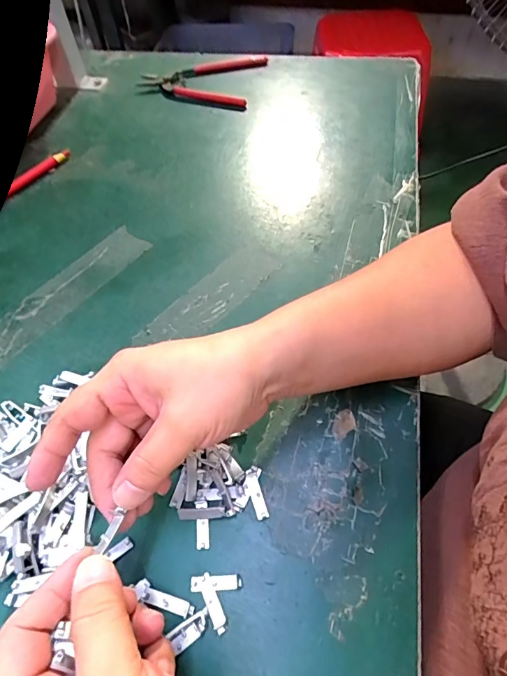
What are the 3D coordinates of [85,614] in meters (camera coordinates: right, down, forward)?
(-0.066, 0.109, 0.169)

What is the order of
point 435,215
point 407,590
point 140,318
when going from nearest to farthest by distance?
1. point 407,590
2. point 140,318
3. point 435,215

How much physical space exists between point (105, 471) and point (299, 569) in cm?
12.1

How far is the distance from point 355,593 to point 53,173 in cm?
47.3

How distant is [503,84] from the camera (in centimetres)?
163.6

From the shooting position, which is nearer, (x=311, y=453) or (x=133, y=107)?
(x=311, y=453)

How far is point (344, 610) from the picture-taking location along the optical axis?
22.8 centimetres

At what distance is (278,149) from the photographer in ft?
1.499

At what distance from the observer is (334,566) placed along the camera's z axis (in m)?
0.240

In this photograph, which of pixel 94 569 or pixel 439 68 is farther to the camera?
pixel 439 68

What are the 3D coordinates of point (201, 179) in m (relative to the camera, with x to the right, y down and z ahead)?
(-0.054, -0.163, 0.440)

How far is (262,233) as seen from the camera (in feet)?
1.277

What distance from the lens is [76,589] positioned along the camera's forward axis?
0.180 m

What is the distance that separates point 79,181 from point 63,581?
0.392 metres

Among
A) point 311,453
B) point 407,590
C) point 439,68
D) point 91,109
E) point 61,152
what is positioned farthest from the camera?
point 439,68

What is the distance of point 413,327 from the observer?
256 mm

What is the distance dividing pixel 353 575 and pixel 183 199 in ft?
1.154

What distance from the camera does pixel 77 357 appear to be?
1.086ft

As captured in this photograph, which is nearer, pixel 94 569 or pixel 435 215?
pixel 94 569

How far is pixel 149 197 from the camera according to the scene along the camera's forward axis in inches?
16.89

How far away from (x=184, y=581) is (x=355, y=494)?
110 mm

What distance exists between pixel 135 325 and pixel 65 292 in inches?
2.92

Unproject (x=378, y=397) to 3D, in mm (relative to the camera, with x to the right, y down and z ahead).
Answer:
(87, 41, 295)
